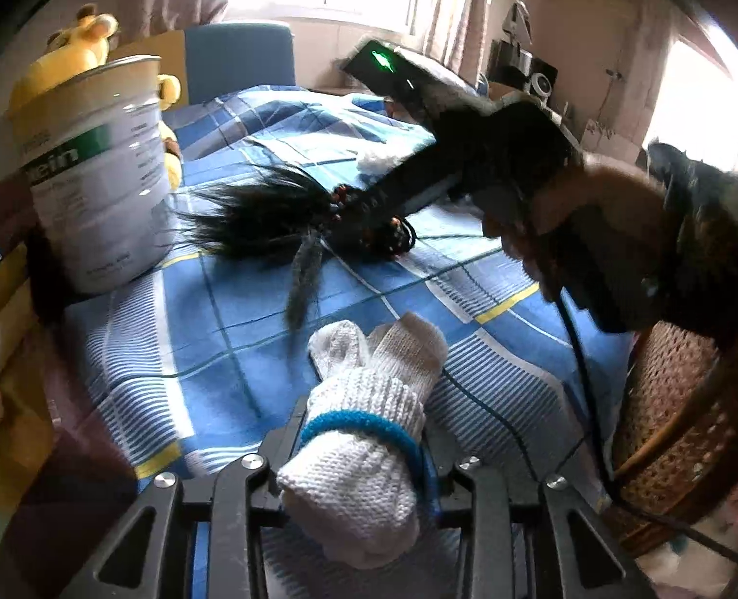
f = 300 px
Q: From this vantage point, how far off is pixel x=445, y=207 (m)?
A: The camera is 0.315 meters from pixel x=445, y=207.
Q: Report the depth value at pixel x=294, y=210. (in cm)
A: About 21.3 centimeters.
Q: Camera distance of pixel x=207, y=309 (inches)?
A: 6.5 inches, roughly.
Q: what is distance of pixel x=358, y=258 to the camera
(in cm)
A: Its depth is about 22.1 centimeters.
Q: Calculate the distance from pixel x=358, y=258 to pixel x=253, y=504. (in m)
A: I get 0.182 meters.
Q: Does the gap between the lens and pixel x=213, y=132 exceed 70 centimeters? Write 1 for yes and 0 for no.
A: 0
